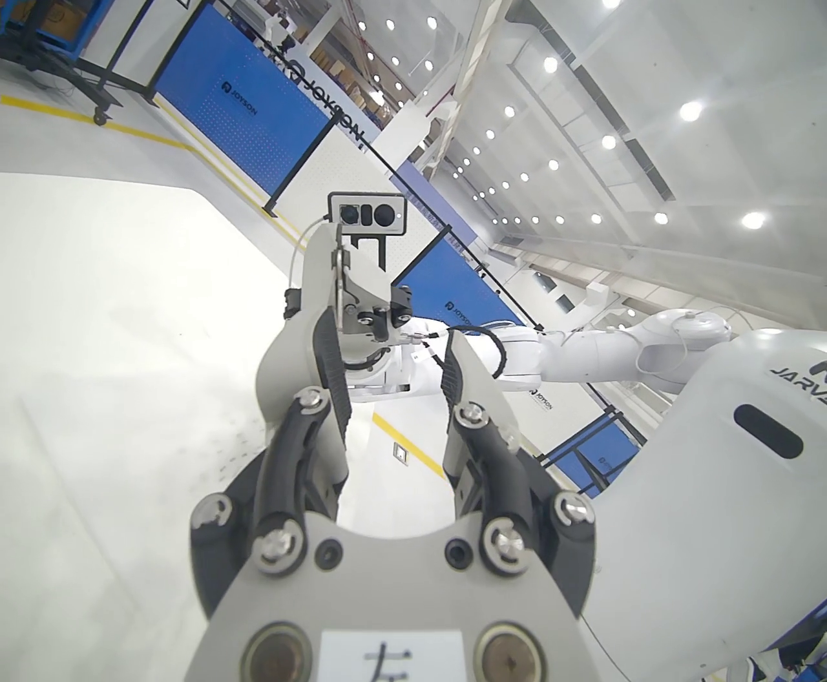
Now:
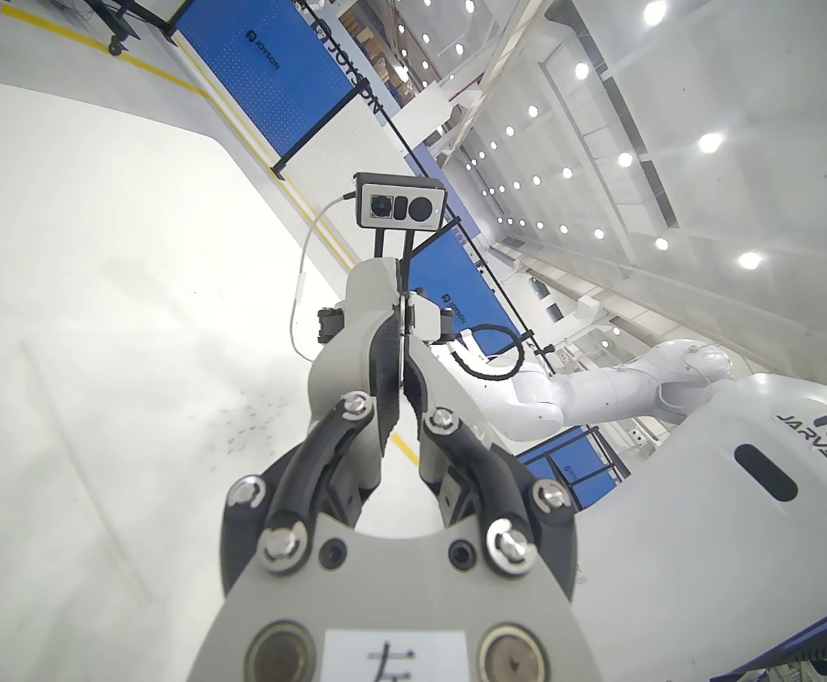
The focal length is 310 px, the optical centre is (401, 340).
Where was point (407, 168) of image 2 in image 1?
[391, 187]
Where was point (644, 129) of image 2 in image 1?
[623, 109]
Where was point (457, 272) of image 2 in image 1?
[457, 278]
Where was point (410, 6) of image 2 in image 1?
[376, 33]
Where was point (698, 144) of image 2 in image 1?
[679, 114]
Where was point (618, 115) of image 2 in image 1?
[594, 101]
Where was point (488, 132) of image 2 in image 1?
[469, 139]
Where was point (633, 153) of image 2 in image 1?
[616, 134]
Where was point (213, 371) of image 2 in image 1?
[202, 404]
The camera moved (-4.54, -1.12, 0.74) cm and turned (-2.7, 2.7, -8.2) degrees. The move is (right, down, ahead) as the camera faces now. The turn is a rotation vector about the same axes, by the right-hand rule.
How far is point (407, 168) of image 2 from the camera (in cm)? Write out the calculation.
Match in image 1: (391, 187)
Lens distortion: small
Without the rotation = (391, 187) rotated by (2.7, -2.7, 8.2) degrees = (400, 167)
Shift in x = 400 - 407 = -7 px, too small to triangulate
Depth ≈ 277.3 cm
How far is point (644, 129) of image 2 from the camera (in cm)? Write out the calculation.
Match in image 1: (623, 109)
Lens distortion: too large to triangulate
Depth ≈ 343.0 cm
